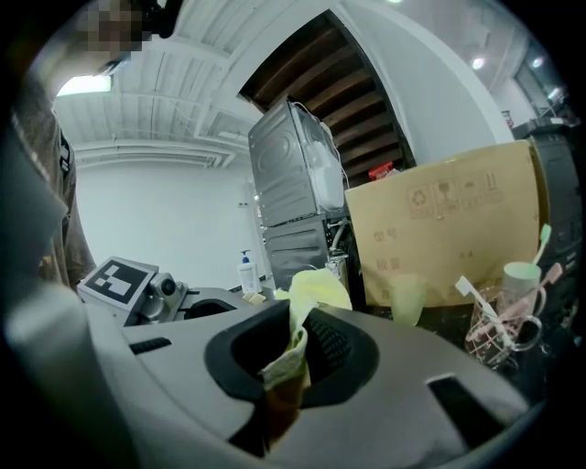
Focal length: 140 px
- What distance separates the cloth near (315, 288) from the camera? I need it in millimeters. Return JSON.
- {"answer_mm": 111}
- In terms of distance from the camera, does the point at (297, 156) exceed the point at (286, 244)? Return JSON.
- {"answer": false}
- Who is nearer to the camera, the point at (392, 299) or the point at (258, 260)? Return JSON.
- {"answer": "point at (392, 299)"}
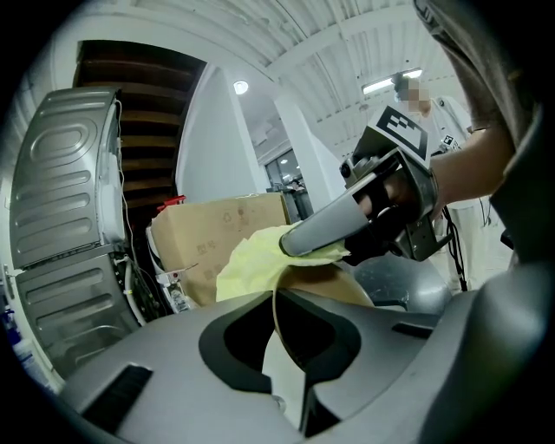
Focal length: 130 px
- What distance separates the point at (325, 127) from the camera? I need it in millimeters. Return JSON.
- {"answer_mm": 2700}
- In terms of distance from the camera, does the point at (328, 177) exceed the point at (257, 173)? Return JSON.
- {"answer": true}
- Who is nearer to the camera, the point at (193, 184) or the point at (162, 246)? Return JSON.
- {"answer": "point at (162, 246)"}
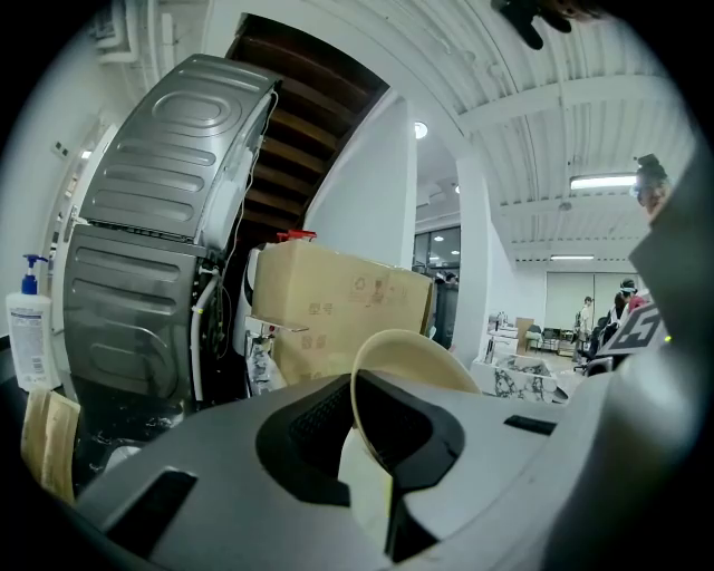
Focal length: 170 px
- What distance separates the round beige bowl near (407, 363) from the camera? I need it in millimeters. Return JSON.
- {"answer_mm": 142}
- In terms of distance from the camera, does the point at (391, 167) exceed the point at (271, 201)? Return JSON.
- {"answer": false}
- Who is nearer to the camera, the point at (364, 209) or the point at (257, 197)? Return JSON.
- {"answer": "point at (364, 209)"}
